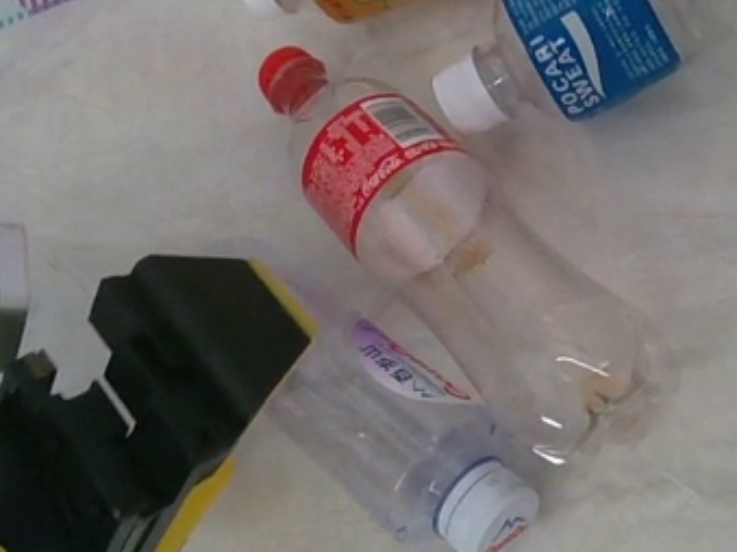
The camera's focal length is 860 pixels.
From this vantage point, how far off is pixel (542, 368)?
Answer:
26.9 cm.
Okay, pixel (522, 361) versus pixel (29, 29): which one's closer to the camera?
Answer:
Pixel (522, 361).
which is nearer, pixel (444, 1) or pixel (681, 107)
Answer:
Pixel (681, 107).
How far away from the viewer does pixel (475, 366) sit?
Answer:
29.7 cm.
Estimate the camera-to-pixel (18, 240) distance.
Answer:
29.9 cm.
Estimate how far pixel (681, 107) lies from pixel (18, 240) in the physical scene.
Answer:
25.0 cm.
